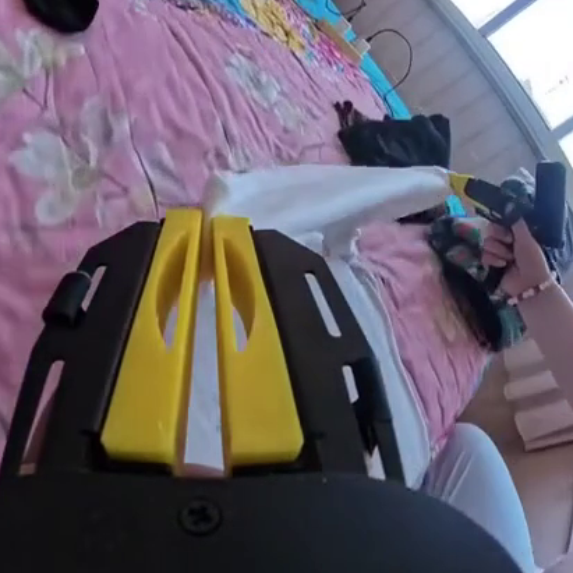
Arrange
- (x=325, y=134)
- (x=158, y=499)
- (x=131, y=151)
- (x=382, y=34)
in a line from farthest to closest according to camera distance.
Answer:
(x=382, y=34), (x=325, y=134), (x=131, y=151), (x=158, y=499)

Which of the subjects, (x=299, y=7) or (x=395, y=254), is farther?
(x=299, y=7)

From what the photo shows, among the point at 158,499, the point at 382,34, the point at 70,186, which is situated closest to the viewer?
the point at 158,499

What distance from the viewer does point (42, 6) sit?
0.306m

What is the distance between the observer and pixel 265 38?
2.325ft

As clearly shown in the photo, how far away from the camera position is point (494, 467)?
66.2cm

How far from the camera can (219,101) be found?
494 millimetres

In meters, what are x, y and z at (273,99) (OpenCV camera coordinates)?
(-0.014, -0.308, 0.603)

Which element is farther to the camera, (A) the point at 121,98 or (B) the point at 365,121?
(B) the point at 365,121

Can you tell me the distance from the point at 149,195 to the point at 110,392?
0.335 metres

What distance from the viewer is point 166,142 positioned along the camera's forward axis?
0.405 metres

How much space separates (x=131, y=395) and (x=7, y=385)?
0.213 meters

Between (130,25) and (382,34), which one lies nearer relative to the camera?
(130,25)

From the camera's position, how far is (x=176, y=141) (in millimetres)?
417

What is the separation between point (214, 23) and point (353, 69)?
60.4cm

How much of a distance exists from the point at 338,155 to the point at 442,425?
51.7cm

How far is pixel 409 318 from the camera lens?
0.662m

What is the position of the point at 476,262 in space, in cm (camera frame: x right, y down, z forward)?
(41.1, -3.7, 81.1)

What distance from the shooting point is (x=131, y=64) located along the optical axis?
39.8 centimetres

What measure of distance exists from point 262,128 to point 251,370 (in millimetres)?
539

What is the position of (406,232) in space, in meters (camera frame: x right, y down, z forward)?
(0.252, -0.106, 0.802)

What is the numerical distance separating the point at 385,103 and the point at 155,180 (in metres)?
0.971

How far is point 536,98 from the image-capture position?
157.4 centimetres
